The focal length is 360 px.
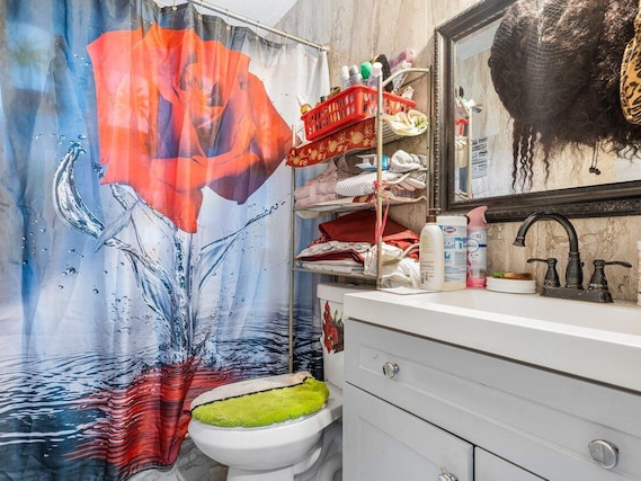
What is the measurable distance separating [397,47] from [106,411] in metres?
1.83

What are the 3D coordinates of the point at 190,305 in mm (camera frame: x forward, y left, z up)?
(1551, 545, -276)

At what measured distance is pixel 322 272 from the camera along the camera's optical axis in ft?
4.74

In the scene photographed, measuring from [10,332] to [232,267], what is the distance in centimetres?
78

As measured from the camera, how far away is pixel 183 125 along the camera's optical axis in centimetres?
153

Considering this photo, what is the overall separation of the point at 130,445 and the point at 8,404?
43 centimetres

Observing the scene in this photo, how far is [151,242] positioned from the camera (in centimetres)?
148

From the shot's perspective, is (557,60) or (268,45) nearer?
(557,60)

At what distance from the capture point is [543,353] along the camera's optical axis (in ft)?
1.75

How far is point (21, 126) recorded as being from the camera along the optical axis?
1.30m

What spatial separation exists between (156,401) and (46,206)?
2.77ft

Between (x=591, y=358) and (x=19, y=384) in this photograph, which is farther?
(x=19, y=384)

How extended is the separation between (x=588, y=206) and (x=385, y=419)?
0.71 meters

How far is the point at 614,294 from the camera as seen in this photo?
2.77 feet

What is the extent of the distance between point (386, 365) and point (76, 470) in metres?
1.31

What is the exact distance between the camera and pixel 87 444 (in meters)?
1.38

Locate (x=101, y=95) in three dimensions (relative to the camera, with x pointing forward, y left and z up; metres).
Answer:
(1.40, 0.82, 0.55)

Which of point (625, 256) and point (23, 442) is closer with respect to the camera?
point (625, 256)

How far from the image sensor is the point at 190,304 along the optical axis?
1551 mm

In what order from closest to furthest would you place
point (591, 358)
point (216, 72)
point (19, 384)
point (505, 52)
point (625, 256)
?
point (591, 358)
point (625, 256)
point (505, 52)
point (19, 384)
point (216, 72)

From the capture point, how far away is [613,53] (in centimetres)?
82

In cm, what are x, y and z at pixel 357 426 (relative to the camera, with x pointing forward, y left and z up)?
(90, -9, -46)

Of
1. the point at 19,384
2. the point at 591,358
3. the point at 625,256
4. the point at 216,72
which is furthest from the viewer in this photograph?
the point at 216,72
